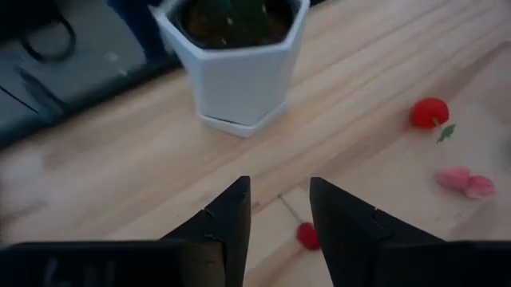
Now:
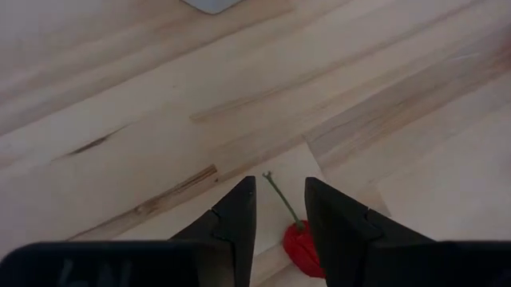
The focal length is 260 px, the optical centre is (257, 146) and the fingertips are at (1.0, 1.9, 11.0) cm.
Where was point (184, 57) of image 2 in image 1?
[236, 157]
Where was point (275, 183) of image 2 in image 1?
[284, 199]
